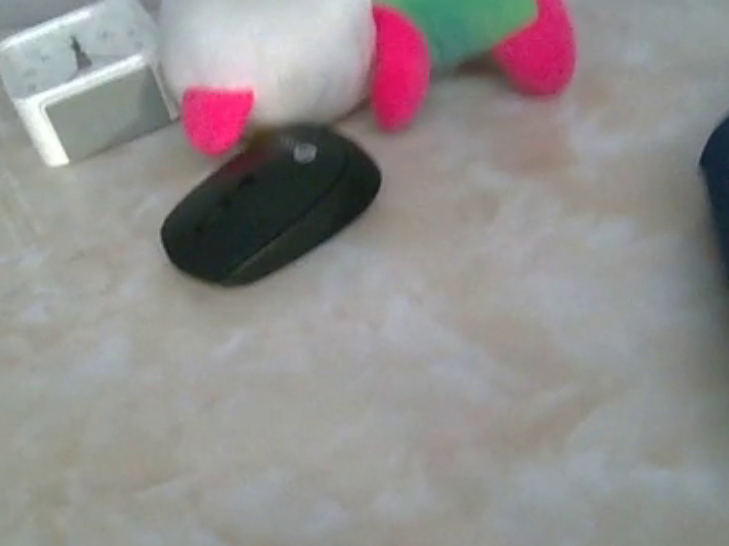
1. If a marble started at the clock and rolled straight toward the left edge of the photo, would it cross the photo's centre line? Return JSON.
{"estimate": "no"}
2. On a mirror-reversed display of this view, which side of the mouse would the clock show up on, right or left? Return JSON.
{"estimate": "right"}
